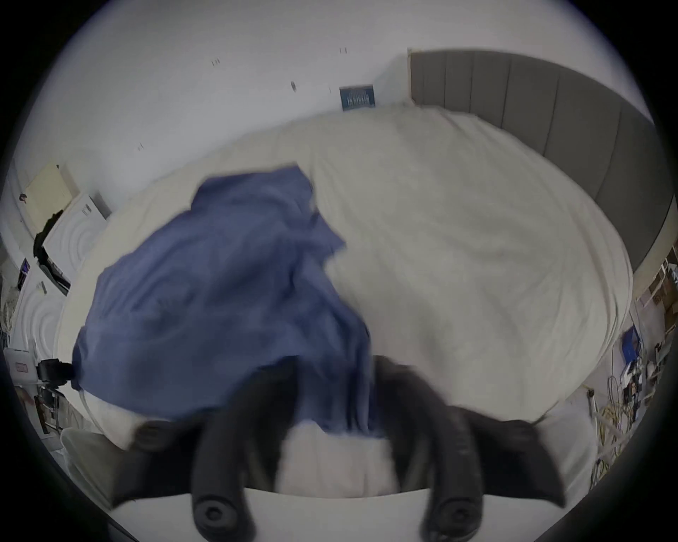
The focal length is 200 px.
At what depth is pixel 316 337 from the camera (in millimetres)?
164

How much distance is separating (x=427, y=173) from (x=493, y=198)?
0.113 m

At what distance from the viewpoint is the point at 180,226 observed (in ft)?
0.887

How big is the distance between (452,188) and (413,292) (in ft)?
0.627

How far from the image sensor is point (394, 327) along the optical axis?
16.4 centimetres

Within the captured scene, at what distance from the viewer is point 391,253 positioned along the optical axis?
0.678 feet

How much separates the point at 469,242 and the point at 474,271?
41mm

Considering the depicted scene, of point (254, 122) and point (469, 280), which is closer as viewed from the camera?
point (469, 280)

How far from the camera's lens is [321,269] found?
20.5 cm

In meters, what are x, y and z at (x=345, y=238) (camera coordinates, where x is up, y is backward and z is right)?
(0.037, -0.226, 0.007)

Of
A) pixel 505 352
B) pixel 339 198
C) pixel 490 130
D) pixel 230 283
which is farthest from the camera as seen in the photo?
pixel 490 130

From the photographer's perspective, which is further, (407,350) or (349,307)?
(349,307)

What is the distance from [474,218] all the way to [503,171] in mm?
186

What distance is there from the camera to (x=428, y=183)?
0.875 ft

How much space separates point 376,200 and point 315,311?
169 millimetres

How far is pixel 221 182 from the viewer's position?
323 mm

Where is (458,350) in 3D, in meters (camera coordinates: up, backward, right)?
(-0.066, -0.142, 0.100)

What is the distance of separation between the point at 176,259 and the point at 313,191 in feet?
0.782

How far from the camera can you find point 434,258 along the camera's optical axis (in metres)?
0.195

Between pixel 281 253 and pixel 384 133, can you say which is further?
pixel 384 133

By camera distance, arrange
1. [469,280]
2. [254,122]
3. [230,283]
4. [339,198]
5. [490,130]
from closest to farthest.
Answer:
1. [469,280]
2. [230,283]
3. [339,198]
4. [490,130]
5. [254,122]

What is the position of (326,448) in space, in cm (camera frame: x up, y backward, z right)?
(-14.2, -12.0, -1.0)

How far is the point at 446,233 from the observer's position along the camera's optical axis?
211 mm
